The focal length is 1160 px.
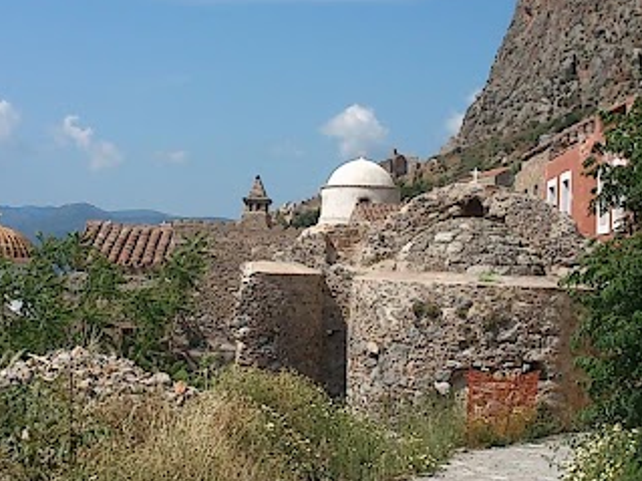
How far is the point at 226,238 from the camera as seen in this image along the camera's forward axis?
22.2 meters

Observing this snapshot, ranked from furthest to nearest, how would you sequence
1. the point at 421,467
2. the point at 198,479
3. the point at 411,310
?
the point at 411,310 > the point at 421,467 > the point at 198,479

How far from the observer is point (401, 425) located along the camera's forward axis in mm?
13648

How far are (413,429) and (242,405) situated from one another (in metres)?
3.59

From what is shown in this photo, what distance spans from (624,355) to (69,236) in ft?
38.4

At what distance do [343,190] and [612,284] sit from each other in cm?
2197

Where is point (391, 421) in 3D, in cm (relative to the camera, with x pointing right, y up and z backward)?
(83, -216, -1408)

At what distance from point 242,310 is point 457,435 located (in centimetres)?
432

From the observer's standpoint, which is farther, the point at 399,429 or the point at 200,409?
the point at 399,429

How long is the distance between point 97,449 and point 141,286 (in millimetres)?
10183

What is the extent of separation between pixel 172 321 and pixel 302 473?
724cm

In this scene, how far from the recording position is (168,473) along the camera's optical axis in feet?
25.6

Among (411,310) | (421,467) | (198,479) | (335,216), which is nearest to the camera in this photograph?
(198,479)

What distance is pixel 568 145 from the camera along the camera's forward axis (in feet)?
93.7

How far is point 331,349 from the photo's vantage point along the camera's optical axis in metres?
17.5

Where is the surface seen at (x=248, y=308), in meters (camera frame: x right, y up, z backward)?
(-1.04, -0.97, -16.56)

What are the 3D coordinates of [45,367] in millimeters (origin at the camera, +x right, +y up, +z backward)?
(-2705, -1244, -11304)

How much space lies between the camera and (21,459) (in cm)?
813

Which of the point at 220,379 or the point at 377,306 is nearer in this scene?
the point at 220,379

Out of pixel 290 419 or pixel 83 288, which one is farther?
pixel 83 288

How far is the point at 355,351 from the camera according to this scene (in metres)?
15.6

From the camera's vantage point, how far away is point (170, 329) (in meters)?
17.3

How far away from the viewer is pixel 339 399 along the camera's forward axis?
15.7 m
